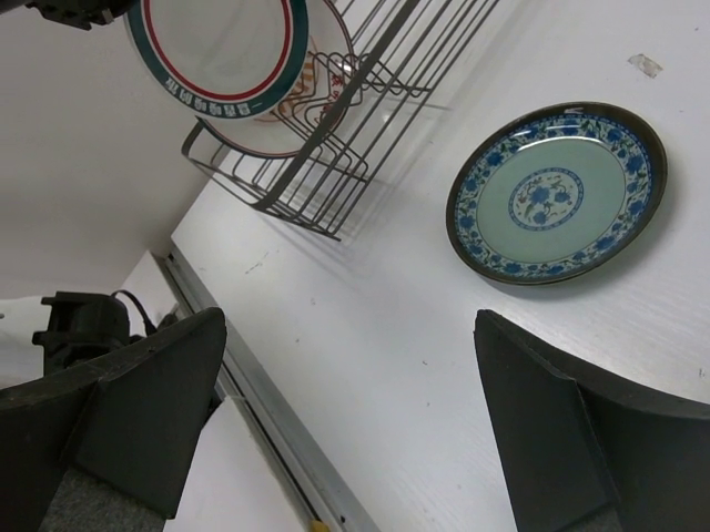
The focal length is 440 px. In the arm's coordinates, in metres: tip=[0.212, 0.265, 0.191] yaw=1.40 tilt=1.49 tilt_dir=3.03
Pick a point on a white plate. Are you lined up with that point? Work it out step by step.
White plate: pixel (264, 137)
Where the gripper would land if lowered straight down: (528, 423)
Gap right in the picture: about -0.197 m
Gap up in the picture: about 0.317 m
Picture right, in the arm's axes = (cos(yaw), sin(yaw)) = (cos(1.40), sin(1.40)) = (0.170, 0.985)
Picture up, in the arm's axes = (-sin(yaw), cos(yaw)) = (-0.985, 0.170)
Move = gap right * picture right + gap up * picture up = -0.197 * (0.170, 0.985) + 0.317 * (-0.985, 0.170) = (-0.346, -0.140) m
Target = tip + move = (0.212, 0.265) + (-0.346, -0.140) = (-0.134, 0.125) m
Length of the move = sqrt((-0.346)^2 + (-0.140)^2) = 0.373 m
Lined up (within 0.02 m)? 0.373 >= 0.02, so no
